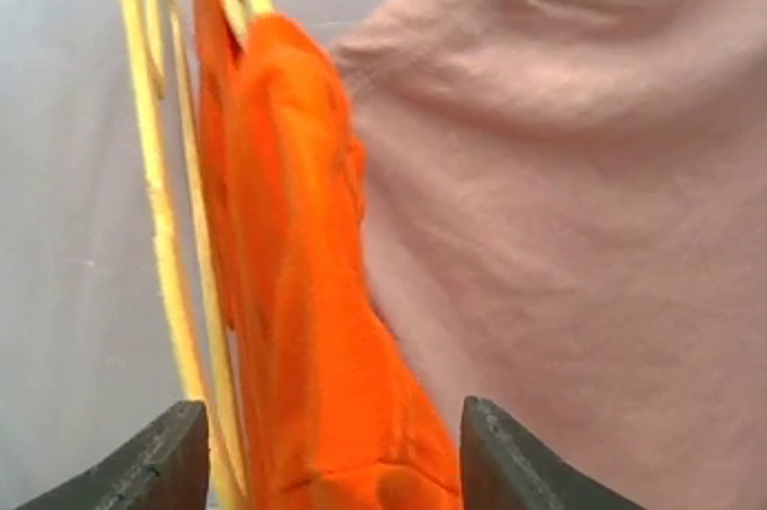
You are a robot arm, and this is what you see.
Q: How far do the fingertips need to slide left or right to match up with the dusty pink garment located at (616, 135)? I need it in cm.
A: 11.8 cm to the right
Q: how far is the dusty pink garment in front of gripper along the direction its pointing
I need it in cm.
A: about 21.4 cm
